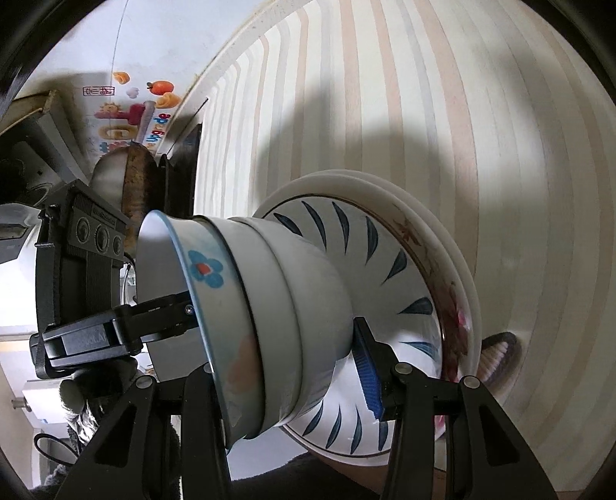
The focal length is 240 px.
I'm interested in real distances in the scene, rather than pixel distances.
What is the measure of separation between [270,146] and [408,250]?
19.6cm

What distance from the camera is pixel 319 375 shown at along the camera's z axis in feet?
0.301

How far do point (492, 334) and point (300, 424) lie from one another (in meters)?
0.157

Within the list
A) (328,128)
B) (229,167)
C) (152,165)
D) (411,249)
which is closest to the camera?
(411,249)

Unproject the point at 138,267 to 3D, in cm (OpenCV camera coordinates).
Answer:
(-10.7, 0.4, 12.4)

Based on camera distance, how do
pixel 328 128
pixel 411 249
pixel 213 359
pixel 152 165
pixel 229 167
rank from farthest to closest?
pixel 152 165 > pixel 229 167 > pixel 328 128 > pixel 411 249 > pixel 213 359

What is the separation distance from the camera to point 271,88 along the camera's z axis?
0.735 feet

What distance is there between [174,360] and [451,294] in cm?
16.6

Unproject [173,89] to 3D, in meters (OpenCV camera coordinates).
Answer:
(-0.281, -0.363, 0.342)

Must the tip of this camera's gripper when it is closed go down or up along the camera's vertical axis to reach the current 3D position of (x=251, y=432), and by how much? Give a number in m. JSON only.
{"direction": "down", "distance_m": 0.029}

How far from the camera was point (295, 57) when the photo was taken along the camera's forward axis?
0.191 m

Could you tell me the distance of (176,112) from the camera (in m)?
0.443

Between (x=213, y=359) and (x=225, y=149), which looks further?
(x=225, y=149)

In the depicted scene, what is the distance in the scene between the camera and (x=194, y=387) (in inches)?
2.63

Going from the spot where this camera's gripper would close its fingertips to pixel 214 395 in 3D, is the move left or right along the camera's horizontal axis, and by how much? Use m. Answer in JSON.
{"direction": "left", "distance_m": 0.033}

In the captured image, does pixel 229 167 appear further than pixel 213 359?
Yes

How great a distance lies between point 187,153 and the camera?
1.516ft

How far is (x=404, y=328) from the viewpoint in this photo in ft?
0.368

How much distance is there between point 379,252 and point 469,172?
71mm

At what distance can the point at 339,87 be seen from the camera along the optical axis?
0.158 m

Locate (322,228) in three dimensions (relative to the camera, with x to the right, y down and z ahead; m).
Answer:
(0.009, -0.021, 0.146)

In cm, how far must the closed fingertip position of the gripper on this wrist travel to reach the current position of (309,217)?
6.9

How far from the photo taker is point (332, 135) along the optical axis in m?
0.170

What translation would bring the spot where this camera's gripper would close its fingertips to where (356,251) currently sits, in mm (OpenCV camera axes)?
(26, -42, 0)

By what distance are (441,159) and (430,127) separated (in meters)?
0.023

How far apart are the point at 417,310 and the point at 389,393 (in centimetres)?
4.8

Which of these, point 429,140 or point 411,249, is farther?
point 429,140
